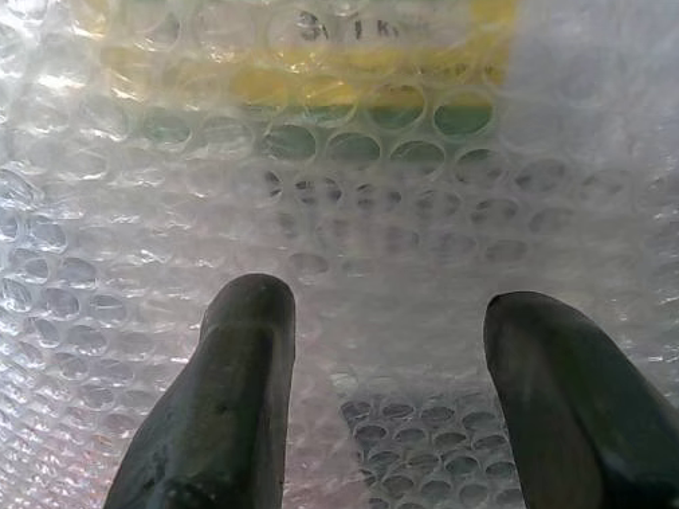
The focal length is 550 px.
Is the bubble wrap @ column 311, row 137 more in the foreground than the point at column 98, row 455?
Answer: Yes.
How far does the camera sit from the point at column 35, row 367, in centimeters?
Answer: Roughly 13.6 centimeters.
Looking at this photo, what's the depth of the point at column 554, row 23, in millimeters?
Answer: Its depth is about 83 millimeters.
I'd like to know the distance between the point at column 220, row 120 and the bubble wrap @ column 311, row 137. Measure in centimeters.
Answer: Straight line: 1.7 centimeters.
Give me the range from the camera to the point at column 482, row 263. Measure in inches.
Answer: Maybe 4.4 inches.
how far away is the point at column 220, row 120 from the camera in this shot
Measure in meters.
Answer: Its depth is about 0.098 meters.
